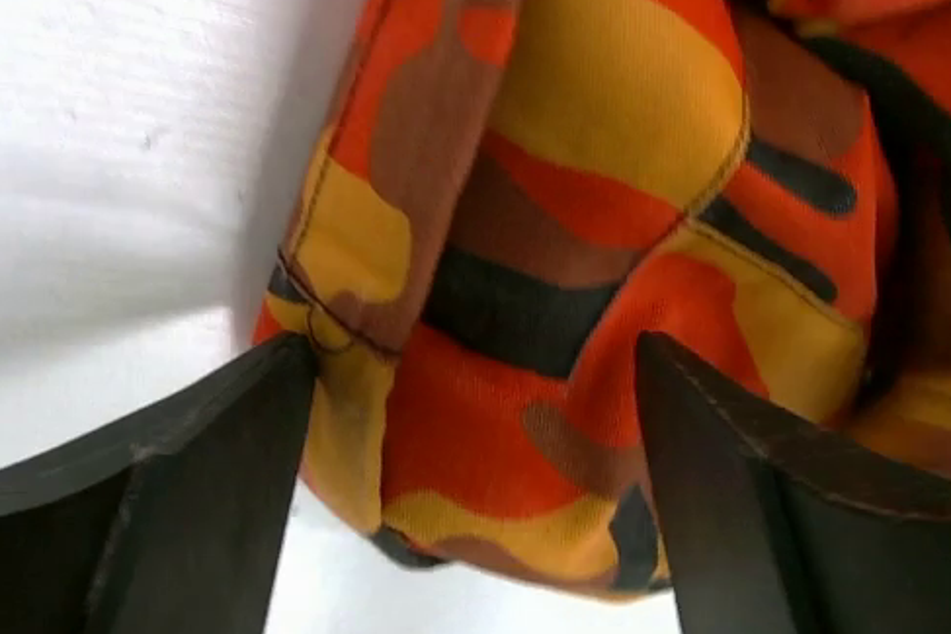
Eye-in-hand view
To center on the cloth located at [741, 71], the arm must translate right.
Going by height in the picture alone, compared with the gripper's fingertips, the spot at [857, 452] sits lower.
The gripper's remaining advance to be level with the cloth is 0.03 m.
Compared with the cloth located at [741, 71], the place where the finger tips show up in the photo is lower.
